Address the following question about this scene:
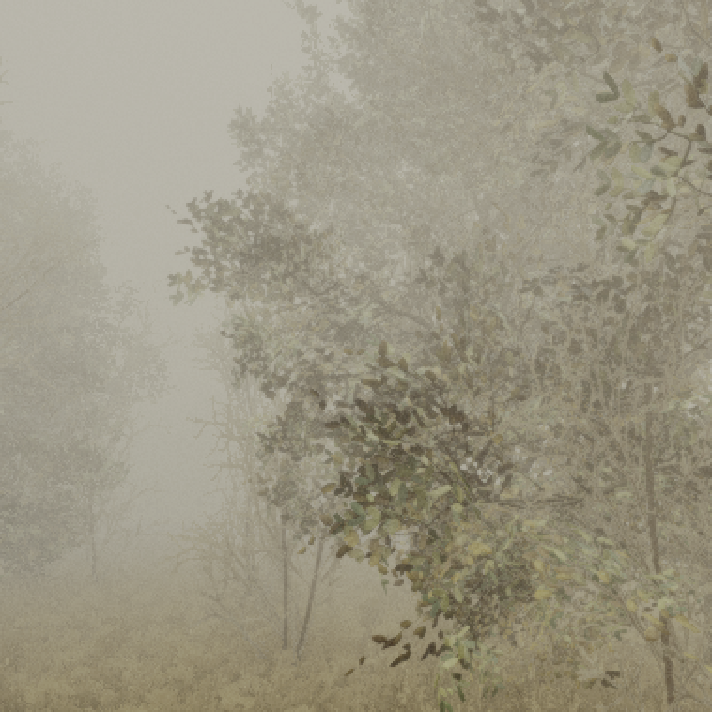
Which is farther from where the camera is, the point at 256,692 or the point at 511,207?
the point at 511,207

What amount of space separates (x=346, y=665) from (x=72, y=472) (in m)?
13.9

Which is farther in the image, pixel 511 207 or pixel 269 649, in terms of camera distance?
pixel 511 207

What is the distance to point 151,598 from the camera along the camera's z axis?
1880cm

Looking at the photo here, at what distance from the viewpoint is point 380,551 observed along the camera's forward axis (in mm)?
6006

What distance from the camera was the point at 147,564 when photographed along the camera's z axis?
28.0 meters

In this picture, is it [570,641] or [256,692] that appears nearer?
[570,641]

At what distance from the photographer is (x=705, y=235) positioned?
6.26m

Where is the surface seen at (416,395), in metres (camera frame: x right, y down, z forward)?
(0.69, 0.46, 6.51)

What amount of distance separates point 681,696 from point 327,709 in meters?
5.21

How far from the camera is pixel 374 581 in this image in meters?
18.8

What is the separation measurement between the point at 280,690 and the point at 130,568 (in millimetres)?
18861

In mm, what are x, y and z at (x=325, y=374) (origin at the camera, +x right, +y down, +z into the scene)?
(-390, 354, 9304)

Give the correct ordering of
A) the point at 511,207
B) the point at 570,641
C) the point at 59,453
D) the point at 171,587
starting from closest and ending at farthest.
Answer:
the point at 570,641
the point at 511,207
the point at 171,587
the point at 59,453

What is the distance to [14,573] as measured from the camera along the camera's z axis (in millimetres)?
22487

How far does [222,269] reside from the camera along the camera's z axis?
376 inches

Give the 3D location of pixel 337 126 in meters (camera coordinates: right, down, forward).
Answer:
(-0.20, -3.74, 11.08)

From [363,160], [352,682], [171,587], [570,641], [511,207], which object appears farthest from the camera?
[171,587]

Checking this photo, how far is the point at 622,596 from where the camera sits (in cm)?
626

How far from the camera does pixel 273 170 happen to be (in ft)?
46.5

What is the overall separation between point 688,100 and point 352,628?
12.2 meters
